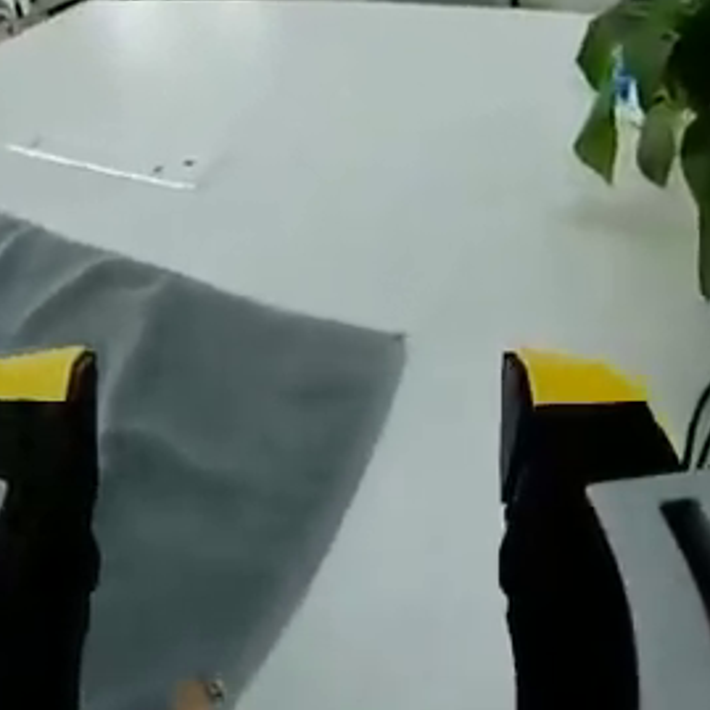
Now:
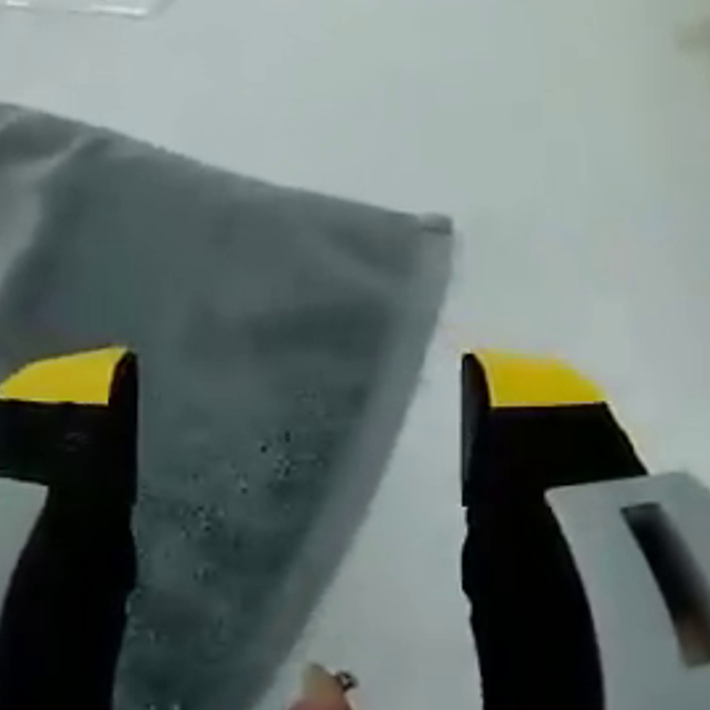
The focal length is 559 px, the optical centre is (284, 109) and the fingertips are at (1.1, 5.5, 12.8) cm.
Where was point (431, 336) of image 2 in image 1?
[385, 420]
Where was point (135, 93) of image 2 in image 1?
[193, 248]
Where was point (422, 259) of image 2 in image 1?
[383, 364]
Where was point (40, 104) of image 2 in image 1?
[114, 247]
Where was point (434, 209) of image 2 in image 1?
[393, 328]
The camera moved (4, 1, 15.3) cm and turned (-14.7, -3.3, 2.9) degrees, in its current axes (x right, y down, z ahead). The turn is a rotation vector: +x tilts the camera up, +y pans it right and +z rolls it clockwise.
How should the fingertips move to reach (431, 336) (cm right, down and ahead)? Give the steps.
In image 1: (385, 420)
Lens distortion: too large to triangulate
Depth by eye ≈ 17.2 cm
Right of the camera ≈ 4.9 cm
Down from the camera ≈ 7.6 cm
From the fingertips = (right, down, depth) - fingertips = (4.9, 7.6, 17.2) - (1.1, 5.5, 12.8) = (3.8, 2.1, 4.4) cm
If I closed now, would that point be between the fingertips? no
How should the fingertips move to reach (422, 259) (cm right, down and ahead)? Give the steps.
In image 1: (383, 364)
Lens distortion: too large to triangulate
Depth by eye ≈ 19.6 cm
Right of the camera ≈ 5.1 cm
Down from the camera ≈ 5.5 cm
From the fingertips = (right, down, depth) - fingertips = (5.1, 5.5, 19.6) - (1.1, 5.5, 12.8) = (4.0, 0.0, 6.8) cm
If I closed now, would that point be between the fingertips? no
